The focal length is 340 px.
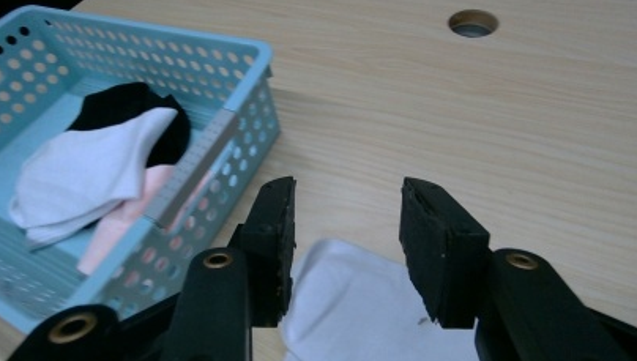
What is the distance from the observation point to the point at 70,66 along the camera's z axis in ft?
1.24

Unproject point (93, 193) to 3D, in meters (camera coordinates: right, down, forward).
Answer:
(-0.175, 0.010, 0.264)

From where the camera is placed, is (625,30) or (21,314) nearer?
(21,314)

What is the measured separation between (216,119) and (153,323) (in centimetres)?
15.8

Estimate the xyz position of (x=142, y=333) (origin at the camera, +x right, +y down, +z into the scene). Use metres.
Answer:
(-0.032, 0.028, 0.062)

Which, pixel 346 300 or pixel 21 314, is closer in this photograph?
pixel 21 314

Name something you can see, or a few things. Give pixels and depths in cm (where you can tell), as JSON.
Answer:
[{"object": "black sock", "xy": [119, 104], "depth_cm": 33.4}, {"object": "pink sock", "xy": [125, 219]}, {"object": "white sock", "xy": [87, 178], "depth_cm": 27.0}, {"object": "light blue perforated basket", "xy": [243, 112]}]

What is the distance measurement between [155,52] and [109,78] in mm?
108

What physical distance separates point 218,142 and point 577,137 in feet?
0.87

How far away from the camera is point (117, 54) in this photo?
32.6 centimetres

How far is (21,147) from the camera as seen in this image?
0.34 metres

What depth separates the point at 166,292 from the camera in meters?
0.22

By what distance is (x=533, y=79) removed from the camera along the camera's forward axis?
0.30 m

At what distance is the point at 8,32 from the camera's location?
0.33 metres

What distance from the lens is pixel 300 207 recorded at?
0.856 feet

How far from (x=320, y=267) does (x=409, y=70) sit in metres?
0.21

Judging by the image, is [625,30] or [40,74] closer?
[625,30]

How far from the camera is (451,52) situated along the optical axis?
1.092 feet
